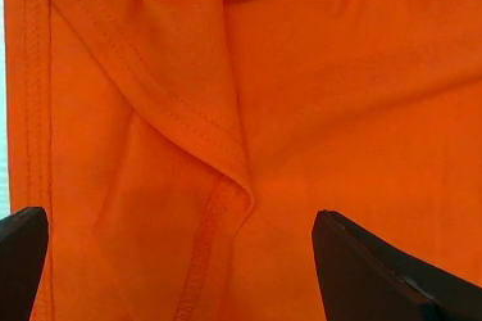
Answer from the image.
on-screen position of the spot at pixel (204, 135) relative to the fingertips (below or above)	above
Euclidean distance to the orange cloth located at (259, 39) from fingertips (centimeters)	10.9
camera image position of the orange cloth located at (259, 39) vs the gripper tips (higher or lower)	higher
